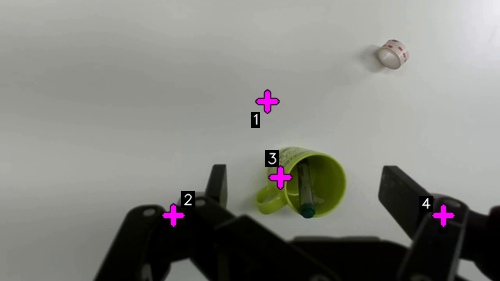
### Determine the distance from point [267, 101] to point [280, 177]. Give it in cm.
12.9

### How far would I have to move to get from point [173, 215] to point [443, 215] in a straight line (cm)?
10.3

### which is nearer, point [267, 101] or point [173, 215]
point [173, 215]

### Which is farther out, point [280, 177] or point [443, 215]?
point [280, 177]

